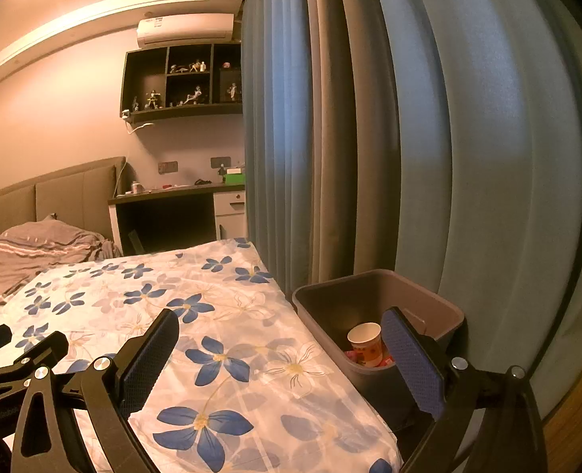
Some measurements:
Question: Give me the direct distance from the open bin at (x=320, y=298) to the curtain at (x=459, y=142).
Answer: Around 371 mm

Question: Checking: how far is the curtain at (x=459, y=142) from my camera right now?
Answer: Around 294 mm

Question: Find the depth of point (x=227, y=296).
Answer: Around 490 mm

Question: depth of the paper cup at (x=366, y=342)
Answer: Around 454 mm

